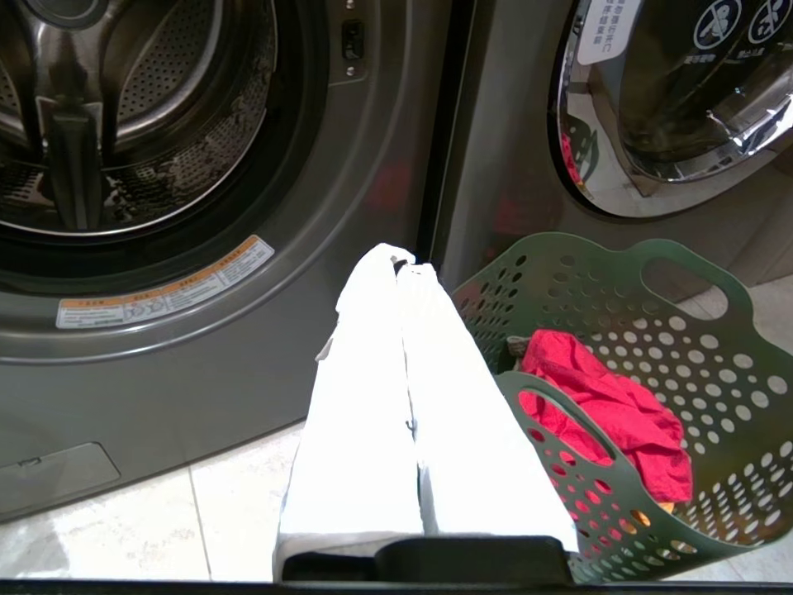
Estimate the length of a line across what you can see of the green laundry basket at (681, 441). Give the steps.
Actual size ≈ 37.7 cm
Opposite edges: (596, 244), (732, 556)
Apparent size = √((732 - 596)² + (556 - 244)²) = 340 px
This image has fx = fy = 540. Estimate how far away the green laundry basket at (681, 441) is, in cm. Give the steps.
Depth = focal length × actual size / apparent size = 540 × 37.7 / 340 = 59.9 cm
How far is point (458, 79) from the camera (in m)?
0.56
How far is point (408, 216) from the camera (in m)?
0.63
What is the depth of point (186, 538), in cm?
71.9
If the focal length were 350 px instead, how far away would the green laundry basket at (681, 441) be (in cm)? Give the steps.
Depth = focal length × actual size / apparent size = 350 × 37.7 / 340 = 38.8 cm
